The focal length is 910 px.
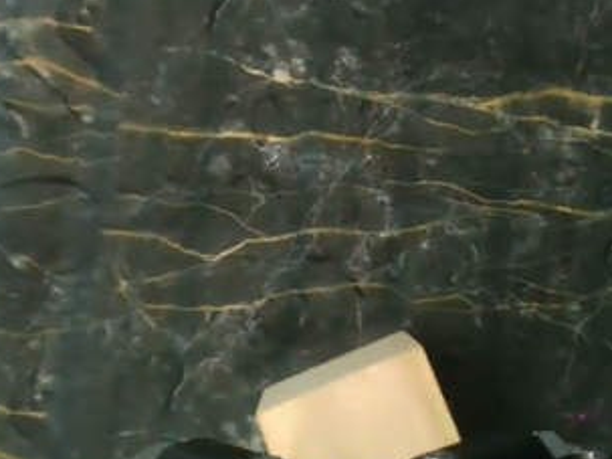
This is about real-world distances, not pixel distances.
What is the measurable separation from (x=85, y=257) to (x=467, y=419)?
0.517ft

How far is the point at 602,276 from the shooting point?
0.353 m

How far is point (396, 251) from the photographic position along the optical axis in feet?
1.156

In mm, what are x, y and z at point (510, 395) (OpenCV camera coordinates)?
(79, 64, 351)

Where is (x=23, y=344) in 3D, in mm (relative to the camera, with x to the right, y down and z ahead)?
(-105, 42, 350)

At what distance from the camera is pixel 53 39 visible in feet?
1.159

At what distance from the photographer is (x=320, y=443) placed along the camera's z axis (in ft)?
0.955

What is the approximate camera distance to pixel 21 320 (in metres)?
0.351

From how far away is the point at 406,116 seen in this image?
35.4 cm

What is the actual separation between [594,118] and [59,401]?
0.761 ft

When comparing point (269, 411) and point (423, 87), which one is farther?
point (423, 87)

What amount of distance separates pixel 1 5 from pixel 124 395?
155 mm

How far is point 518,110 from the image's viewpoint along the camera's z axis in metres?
0.354

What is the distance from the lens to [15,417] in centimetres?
35.0

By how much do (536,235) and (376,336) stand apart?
0.074m

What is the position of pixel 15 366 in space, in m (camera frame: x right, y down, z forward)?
(-0.107, 0.051, 0.350)

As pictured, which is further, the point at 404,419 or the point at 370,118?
the point at 370,118

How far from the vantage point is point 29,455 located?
350 mm

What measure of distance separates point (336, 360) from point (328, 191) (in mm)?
65

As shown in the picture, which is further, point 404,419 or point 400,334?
point 400,334

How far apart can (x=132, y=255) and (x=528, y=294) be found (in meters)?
0.153
